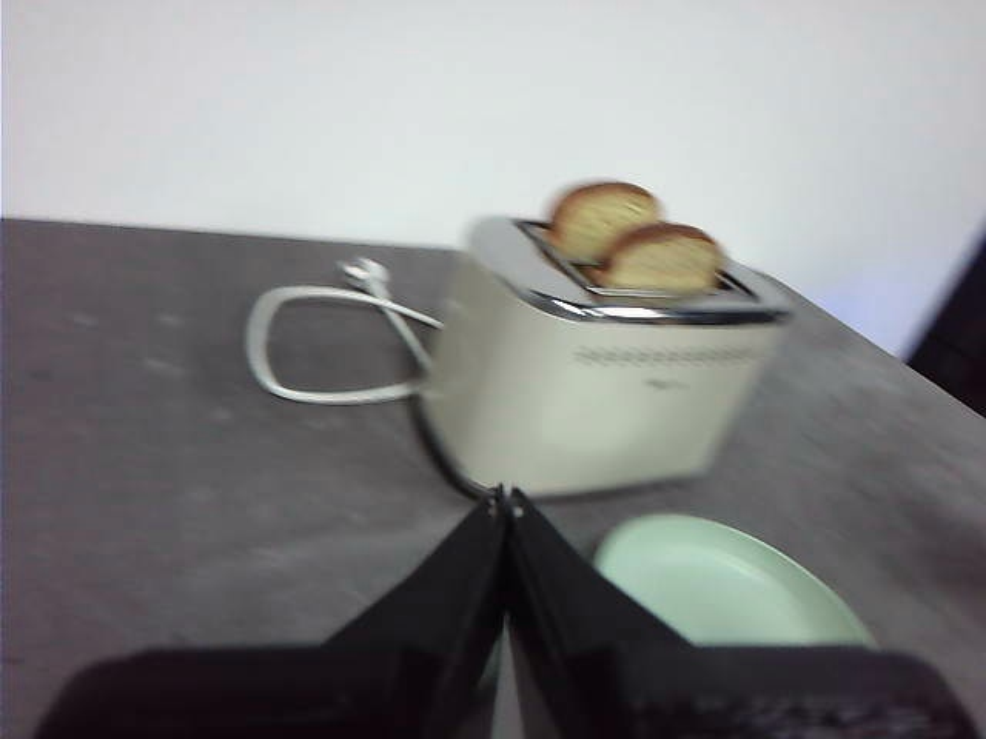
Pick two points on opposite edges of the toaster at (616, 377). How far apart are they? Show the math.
True size ≈ 24.6 cm
Edge pixels: (436, 341), (741, 403)
Apparent size = √((741 − 436)² + (403 − 341)²) = 311 px
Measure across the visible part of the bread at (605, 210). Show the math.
True size ≈ 8.1 cm
Edge pixels: (555, 244), (640, 188)
Apparent size = √((640 − 555)² + (244 − 188)²) = 102 px
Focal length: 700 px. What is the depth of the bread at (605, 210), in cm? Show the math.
Distance = focal length × true size ÷ apparent size = 700 × 8.1 ÷ 102 = 55.6 cm
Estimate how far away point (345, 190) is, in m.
0.842
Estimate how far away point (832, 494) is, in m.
0.669
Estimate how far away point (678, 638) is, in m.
0.081
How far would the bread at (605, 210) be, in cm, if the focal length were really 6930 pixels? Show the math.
Distance = focal length × true size ÷ apparent size = 6930 × 8.1 ÷ 102 = 550.3 cm
